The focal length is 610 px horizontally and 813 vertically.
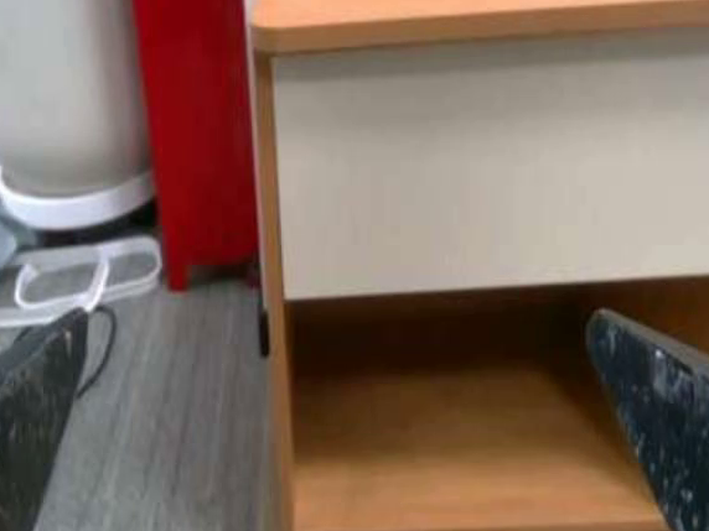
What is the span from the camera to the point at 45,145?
0.986 meters

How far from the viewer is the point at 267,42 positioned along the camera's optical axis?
1.286 ft

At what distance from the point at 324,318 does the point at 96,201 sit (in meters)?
0.499

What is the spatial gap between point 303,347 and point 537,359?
0.292 metres

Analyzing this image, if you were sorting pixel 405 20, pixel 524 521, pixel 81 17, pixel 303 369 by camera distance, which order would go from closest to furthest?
pixel 405 20 → pixel 524 521 → pixel 303 369 → pixel 81 17

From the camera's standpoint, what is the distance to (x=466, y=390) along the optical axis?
732 mm

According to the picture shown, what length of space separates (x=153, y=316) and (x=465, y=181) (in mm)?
656

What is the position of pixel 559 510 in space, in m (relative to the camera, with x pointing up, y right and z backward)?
(-0.181, 0.199, -0.610)

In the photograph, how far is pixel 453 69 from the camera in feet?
1.367

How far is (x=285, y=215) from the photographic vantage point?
0.449m

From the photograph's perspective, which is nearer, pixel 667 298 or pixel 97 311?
pixel 667 298

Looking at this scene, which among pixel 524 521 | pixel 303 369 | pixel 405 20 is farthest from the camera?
pixel 303 369

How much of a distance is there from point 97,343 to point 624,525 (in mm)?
735

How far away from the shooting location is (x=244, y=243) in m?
1.018

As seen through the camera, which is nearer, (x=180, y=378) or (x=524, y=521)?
(x=524, y=521)

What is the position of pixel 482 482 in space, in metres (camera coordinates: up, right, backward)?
(-0.167, 0.130, -0.632)

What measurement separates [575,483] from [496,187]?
0.302 metres

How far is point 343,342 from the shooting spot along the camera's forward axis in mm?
793

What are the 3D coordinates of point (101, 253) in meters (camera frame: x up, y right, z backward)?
(0.018, -0.465, -1.067)

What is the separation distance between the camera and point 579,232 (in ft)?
1.563

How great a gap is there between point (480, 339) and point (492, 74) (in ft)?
1.387

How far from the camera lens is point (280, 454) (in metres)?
0.540

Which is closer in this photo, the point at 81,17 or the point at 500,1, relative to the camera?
the point at 500,1
